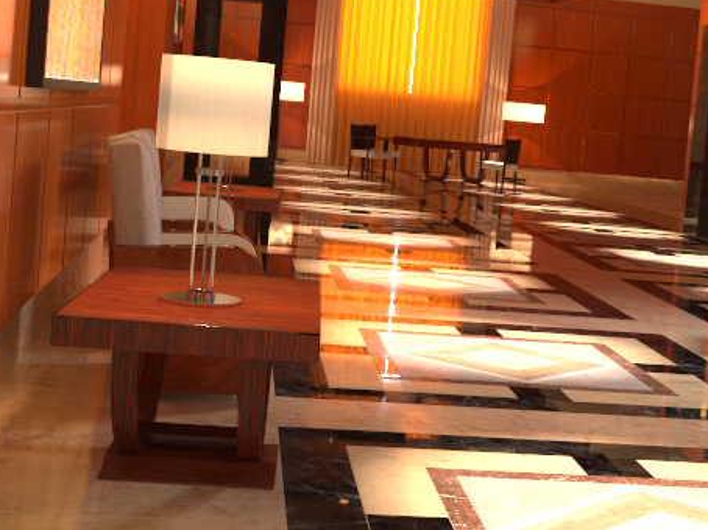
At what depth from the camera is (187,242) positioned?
5807mm

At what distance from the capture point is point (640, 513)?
4229mm

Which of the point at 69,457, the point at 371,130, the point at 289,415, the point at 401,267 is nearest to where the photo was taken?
the point at 69,457

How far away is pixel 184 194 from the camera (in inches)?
346

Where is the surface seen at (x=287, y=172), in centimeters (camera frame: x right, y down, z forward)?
(-107, -152, 2264)

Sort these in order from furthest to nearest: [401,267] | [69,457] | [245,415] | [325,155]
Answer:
1. [325,155]
2. [401,267]
3. [69,457]
4. [245,415]

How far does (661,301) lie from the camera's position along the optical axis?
955 centimetres

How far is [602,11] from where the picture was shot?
27.1m

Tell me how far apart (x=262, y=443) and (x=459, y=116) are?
23.1m

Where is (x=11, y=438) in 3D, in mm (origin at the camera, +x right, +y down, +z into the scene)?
(-1099, 558, 4592)

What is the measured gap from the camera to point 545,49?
1066 inches

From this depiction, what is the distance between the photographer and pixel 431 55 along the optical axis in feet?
88.2

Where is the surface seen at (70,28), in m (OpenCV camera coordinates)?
(-1.16, -0.97, 5.75)

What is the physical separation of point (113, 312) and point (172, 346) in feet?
0.73

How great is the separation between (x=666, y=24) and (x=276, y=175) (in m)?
10.0

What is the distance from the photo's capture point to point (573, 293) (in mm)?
9580

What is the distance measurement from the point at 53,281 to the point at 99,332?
300cm

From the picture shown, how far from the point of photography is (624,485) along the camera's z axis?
4.55 meters

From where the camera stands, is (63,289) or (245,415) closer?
(245,415)

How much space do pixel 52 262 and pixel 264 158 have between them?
9245 millimetres

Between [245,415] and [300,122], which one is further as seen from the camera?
[300,122]

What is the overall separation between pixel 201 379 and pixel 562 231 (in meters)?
10.3
